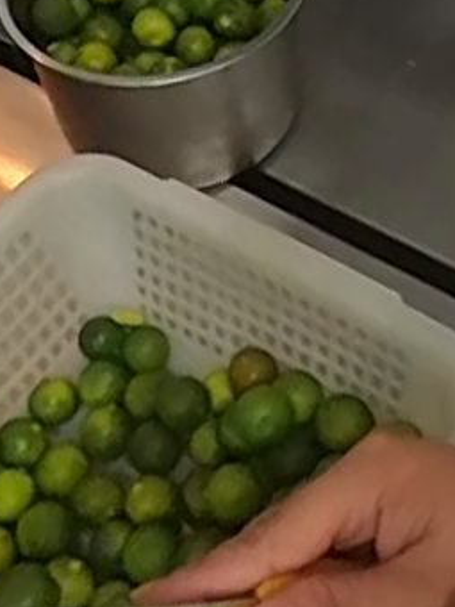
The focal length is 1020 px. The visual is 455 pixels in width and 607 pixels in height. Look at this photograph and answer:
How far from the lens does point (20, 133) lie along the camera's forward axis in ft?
2.256

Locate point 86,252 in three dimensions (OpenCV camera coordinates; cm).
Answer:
(-7.5, -2.8, 56.0)

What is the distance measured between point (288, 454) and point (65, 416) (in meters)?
0.125

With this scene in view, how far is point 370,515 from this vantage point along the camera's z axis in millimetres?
329

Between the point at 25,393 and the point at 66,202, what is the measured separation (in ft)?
0.352

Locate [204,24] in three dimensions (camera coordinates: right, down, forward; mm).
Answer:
(-16, -173, 623)

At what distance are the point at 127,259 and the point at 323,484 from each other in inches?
9.98

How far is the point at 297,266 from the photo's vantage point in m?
0.482

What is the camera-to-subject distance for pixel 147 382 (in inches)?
21.38

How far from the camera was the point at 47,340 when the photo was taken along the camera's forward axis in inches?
22.43

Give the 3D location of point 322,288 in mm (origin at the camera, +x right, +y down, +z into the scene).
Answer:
(44, -7, 475)

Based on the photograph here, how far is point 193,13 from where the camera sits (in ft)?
2.045

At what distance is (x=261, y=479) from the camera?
49.5 centimetres

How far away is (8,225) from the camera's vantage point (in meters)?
0.531

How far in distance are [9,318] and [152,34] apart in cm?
19.1

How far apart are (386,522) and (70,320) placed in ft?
0.945

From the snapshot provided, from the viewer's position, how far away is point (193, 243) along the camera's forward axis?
51.9cm

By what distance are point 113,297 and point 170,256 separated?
5.8 cm
